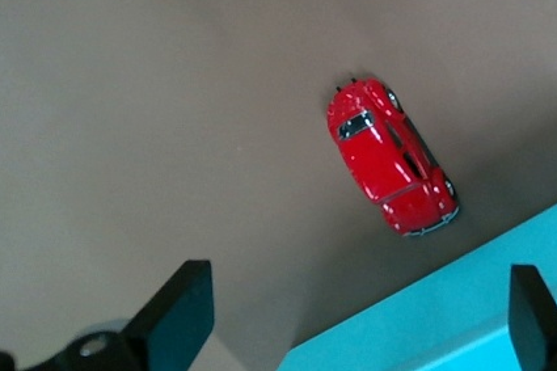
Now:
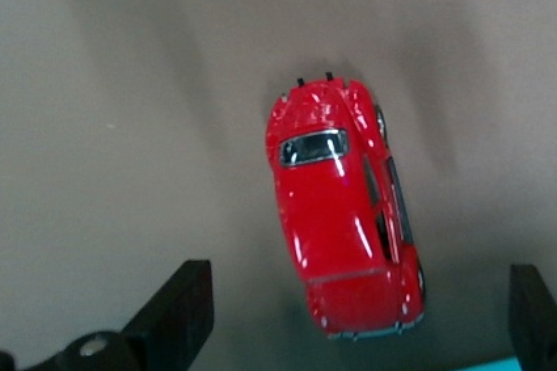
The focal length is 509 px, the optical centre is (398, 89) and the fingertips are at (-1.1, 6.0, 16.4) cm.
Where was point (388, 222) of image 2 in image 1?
[413, 155]
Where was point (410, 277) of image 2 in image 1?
[440, 185]
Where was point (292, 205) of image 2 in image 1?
[355, 163]
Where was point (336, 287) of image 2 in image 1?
[396, 203]
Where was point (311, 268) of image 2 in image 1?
[377, 196]
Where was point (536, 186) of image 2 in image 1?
[505, 106]
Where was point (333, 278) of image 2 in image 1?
[392, 198]
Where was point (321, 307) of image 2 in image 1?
[391, 216]
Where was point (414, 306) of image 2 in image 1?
[448, 202]
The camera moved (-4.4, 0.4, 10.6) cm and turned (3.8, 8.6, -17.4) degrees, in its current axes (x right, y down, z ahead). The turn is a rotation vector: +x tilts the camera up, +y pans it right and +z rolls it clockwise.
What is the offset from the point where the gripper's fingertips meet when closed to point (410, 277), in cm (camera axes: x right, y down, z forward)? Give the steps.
Same point in image 1: (440, 185)
Lens distortion: small
Corrected for the turn = (440, 185) rotated by (-3.8, -8.6, 17.4) degrees = (328, 217)
Shift in x = 328 − 410 = -82 px
Pixels from centre = 328 − 398 = -70 px
Depth = (focal length × move right − pixels from centre × move ahead) / shift = (509 × (-4.4) − (-70) × 10.6) / (-82) = (-2239.6 − (-742)) / (-82) = -1497.6 / (-82) = 18.3 cm
Right of the camera = (x − centre x) × depth / focal length = (410 − 398) × 18.3 / 509 = 0.4 cm
Down from the camera = (y − centre y) × depth / focal length = (277 − 89) × 18.3 / 509 = 6.8 cm
From the fingertips = (right, down, depth) − fingertips = (0.4, 6.8, 18.3) − (-1.1, 6.0, 16.4) = (1.5, 0.8, 1.9) cm
Between the fingers? no
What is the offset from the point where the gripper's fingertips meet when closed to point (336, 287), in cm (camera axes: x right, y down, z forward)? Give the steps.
Same point in image 1: (396, 203)
Lens distortion: small
Corrected for the turn = (396, 203) rotated by (-3.8, -8.6, 17.4) degrees = (279, 223)
Shift in y = 223 − 287 = -64 px
Pixels from centre = 223 − 89 = 134 px
Depth = (focal length × move down − pixels from centre × move ahead) / shift = (509 × 0.4 − 134 × 10.6) / (-64) = (203.6 − 1420.4) / (-64) = -1216.8 / (-64) = 19.0 cm
Right of the camera = (x − centre x) × depth / focal length = (336 − 398) × 19.0 / 509 = -2.3 cm
Down from the camera = (y − centre y) × depth / focal length = (287 − 89) × 19.0 / 509 = 7.4 cm
From the fingertips = (right, down, depth) − fingertips = (-2.3, 7.4, 19.0) − (-1.1, 6.0, 16.4) = (-1.2, 1.4, 2.6) cm
Between the fingers? no
